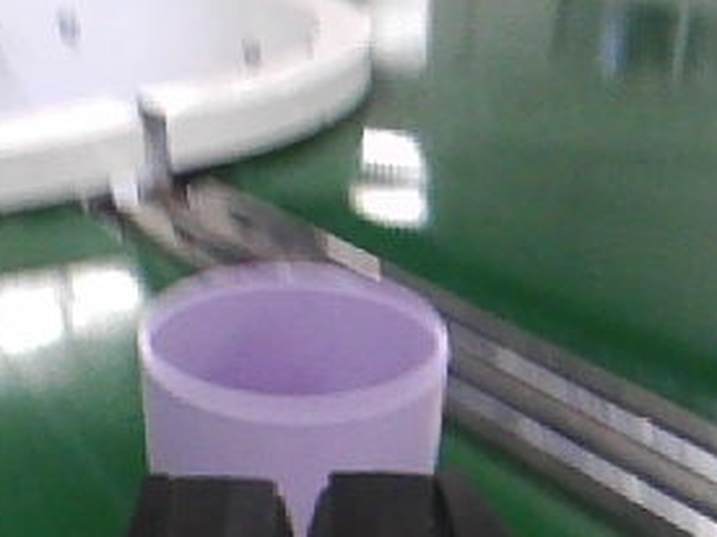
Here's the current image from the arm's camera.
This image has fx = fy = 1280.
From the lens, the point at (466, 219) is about 69.4 centimeters away.
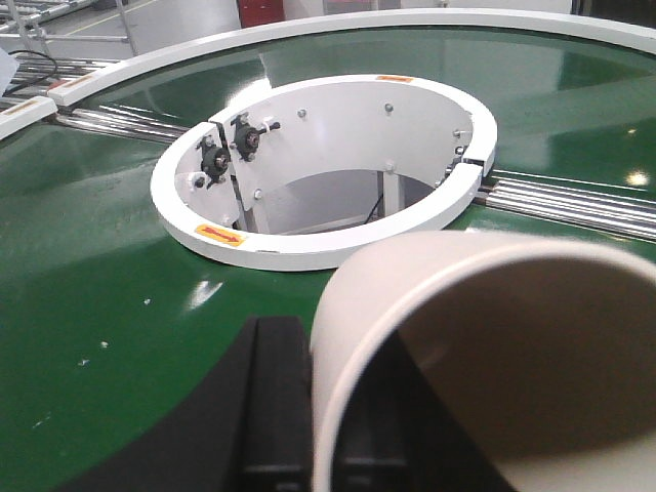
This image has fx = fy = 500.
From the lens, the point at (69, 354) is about 61.8 centimeters away.
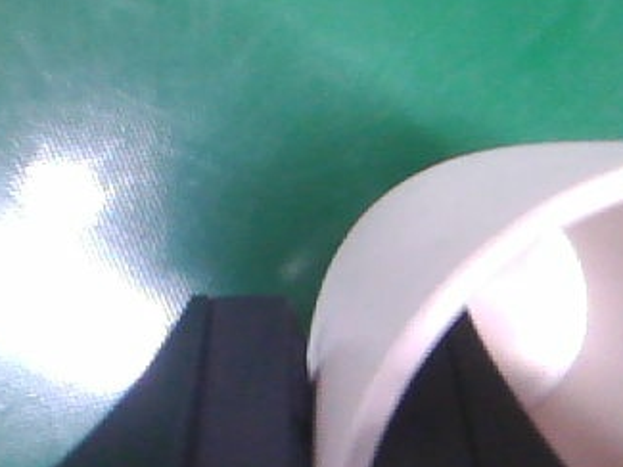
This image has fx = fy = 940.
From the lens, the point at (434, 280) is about 8.5 centimeters away.
